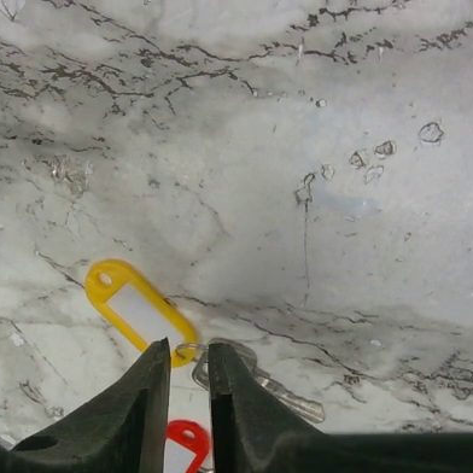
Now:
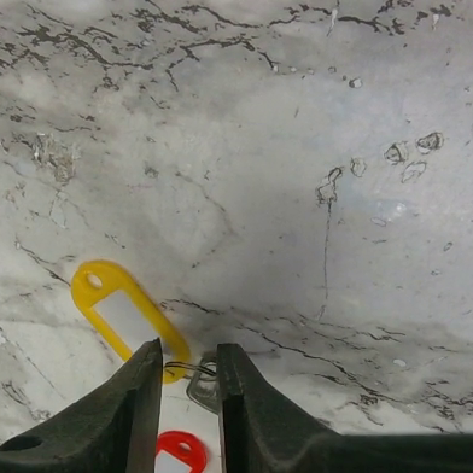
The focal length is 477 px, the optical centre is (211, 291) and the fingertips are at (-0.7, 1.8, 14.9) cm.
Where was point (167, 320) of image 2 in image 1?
[172, 310]
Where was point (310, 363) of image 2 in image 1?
[298, 348]
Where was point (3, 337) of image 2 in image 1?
[21, 338]
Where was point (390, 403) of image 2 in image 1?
[370, 381]
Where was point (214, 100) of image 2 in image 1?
[206, 120]
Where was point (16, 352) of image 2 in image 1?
[33, 353]
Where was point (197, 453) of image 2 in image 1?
[200, 439]
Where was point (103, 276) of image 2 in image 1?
[112, 274]
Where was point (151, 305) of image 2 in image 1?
[158, 298]
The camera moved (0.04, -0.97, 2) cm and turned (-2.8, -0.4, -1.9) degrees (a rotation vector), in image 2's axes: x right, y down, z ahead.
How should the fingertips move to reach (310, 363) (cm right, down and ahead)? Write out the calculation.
In image 1: (298, 348)
Lens distortion: small
With the camera's turn undone = (298, 348) rotated by (2.8, 0.4, 1.9) degrees = (299, 327)
Disparity in y = 327 - 363 = -36 px
Pixels from centre = 327 - 291 = 36 px
Depth = (focal length × move down - pixels from centre × move ahead) / disparity = (477 × (-0.97) - 36 × 2) / (-36) = (-462.69 - 72) / (-36) = -534.69 / (-36) = 14.9 cm
Right of the camera = (x - centre x) × depth / focal length = (310 - 211) × 14.9 / 477 = 3.1 cm
Down from the camera = (y - centre y) × depth / focal length = (363 - 291) × 14.9 / 477 = 2.2 cm
From the fingertips = (right, down, depth) - fingertips = (3.1, 2.2, 14.9) - (-0.7, 1.8, 14.9) = (3.8, 0.4, 0.0) cm
Would the fingertips close on that exact spot? maybe
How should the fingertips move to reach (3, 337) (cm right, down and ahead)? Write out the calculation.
In image 1: (21, 338)
Lens distortion: small
With the camera's turn undone = (21, 338) rotated by (2.8, 0.4, 1.9) degrees = (24, 308)
Disparity in y = 308 - 337 = -29 px
Pixels from centre = 308 - 291 = 17 px
Depth = (focal length × move down - pixels from centre × move ahead) / disparity = (477 × (-0.97) - 17 × 2) / (-29) = (-462.69 - 34) / (-29) = -496.69 / (-29) = 17.1 cm
Right of the camera = (x - centre x) × depth / focal length = (3 - 211) × 17.1 / 477 = -7.5 cm
Down from the camera = (y - centre y) × depth / focal length = (337 - 291) × 17.1 / 477 = 1.6 cm
From the fingertips = (right, down, depth) - fingertips = (-7.5, 1.6, 17.1) - (-0.7, 1.8, 14.9) = (-6.8, -0.2, 2.2) cm
Would the fingertips close on that exact spot? no
